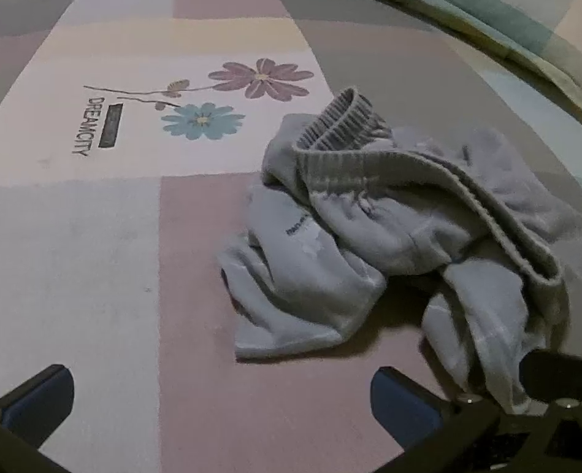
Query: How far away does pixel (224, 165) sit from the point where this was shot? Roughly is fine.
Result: 35 cm.
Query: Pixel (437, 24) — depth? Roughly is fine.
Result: 70 cm.
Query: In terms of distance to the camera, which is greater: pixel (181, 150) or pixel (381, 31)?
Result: Pixel (381, 31).
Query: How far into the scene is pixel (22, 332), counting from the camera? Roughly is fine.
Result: 22 cm.
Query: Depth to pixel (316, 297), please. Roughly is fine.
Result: 23 cm.
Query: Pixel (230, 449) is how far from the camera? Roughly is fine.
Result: 20 cm.
